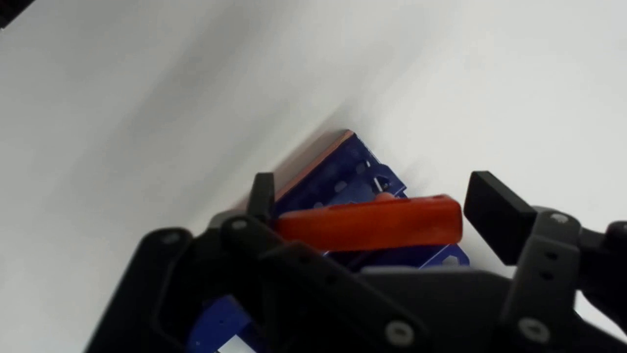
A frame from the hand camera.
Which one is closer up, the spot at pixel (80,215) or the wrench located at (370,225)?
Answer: the wrench located at (370,225)
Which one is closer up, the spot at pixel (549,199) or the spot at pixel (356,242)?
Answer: the spot at pixel (356,242)
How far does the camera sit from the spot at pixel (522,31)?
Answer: roughly 24 centimetres
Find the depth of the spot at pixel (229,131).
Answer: roughly 24 centimetres
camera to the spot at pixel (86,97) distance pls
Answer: roughly 23 centimetres
